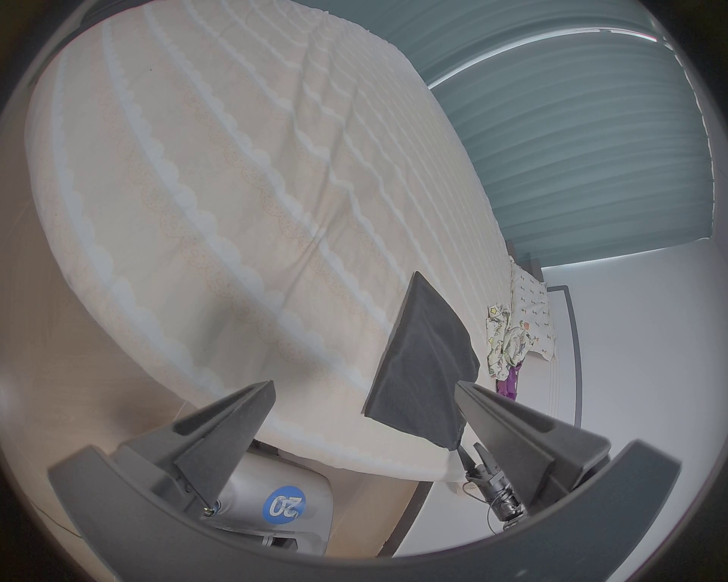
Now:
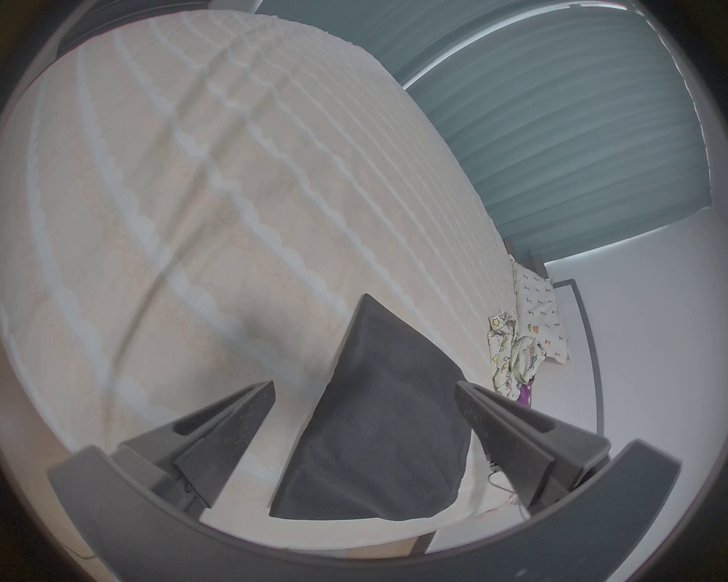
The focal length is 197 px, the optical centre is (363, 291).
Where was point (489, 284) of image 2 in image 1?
[490, 279]
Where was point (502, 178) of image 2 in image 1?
[510, 184]
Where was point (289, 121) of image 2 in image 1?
[365, 133]
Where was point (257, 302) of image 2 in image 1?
[364, 267]
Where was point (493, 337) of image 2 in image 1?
[490, 322]
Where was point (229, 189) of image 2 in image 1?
[342, 186]
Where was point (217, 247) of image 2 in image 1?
[341, 227]
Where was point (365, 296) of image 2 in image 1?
[416, 272]
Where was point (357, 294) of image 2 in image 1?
[411, 271]
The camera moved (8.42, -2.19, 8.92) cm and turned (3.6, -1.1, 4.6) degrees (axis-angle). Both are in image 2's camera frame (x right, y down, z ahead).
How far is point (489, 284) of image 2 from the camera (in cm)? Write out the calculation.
In image 1: (490, 279)
Lens distortion: too large to triangulate
Depth ≈ 60.2 cm
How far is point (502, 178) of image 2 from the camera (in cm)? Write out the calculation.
In image 1: (510, 184)
Lens distortion: too large to triangulate
Depth ≈ 111.2 cm
